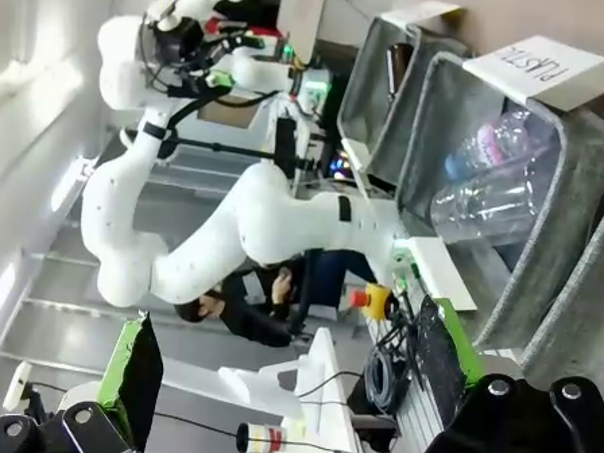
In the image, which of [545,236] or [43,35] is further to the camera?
[43,35]

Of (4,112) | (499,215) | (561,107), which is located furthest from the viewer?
(4,112)

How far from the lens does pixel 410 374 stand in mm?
970

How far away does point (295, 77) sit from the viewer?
2.01 m

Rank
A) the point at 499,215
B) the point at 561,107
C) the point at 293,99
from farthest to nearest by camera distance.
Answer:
the point at 293,99
the point at 499,215
the point at 561,107

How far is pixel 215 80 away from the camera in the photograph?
2.686 ft

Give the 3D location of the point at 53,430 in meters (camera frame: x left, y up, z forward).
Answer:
(0.053, -0.045, 0.092)

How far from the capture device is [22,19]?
112.64 inches

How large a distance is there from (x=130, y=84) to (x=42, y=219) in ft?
11.45

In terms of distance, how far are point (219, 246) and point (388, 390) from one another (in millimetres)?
462

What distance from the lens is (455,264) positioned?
1.803ft

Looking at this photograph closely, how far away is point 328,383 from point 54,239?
3668 mm

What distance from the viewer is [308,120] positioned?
79.75 inches

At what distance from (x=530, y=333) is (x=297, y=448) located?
101.3 cm

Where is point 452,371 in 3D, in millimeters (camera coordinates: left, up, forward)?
(-38, -36, 116)

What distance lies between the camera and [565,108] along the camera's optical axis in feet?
1.23

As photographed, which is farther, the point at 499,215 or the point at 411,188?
the point at 411,188

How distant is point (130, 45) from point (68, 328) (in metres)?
3.01

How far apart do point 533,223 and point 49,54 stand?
13.008 ft

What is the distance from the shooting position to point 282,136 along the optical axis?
6.976 feet

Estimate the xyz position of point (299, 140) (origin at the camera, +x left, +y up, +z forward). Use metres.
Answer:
(0.007, 0.360, 2.059)

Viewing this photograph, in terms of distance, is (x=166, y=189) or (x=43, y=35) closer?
(x=43, y=35)

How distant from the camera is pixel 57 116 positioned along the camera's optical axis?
3.79 m
